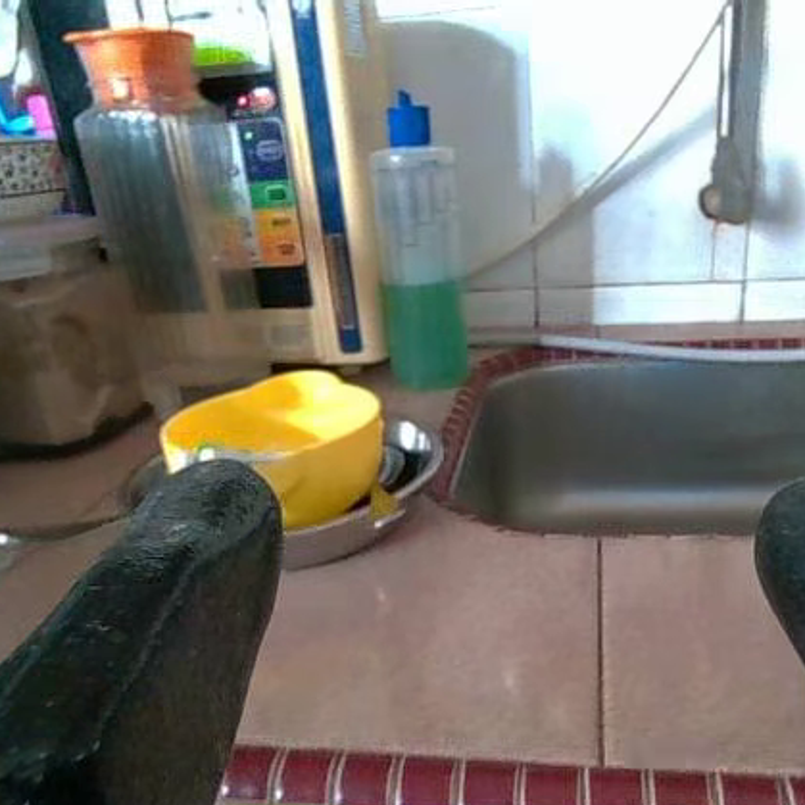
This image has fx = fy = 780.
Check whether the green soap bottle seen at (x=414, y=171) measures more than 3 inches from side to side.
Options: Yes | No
No
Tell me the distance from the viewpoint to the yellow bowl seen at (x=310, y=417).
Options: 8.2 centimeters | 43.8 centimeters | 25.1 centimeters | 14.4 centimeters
43.8 centimeters
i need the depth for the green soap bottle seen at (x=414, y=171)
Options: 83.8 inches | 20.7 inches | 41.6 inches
20.7 inches
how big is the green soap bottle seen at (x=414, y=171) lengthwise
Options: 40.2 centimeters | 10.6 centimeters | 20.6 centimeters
20.6 centimeters
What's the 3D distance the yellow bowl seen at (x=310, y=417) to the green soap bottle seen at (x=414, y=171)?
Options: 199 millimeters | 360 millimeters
199 millimeters
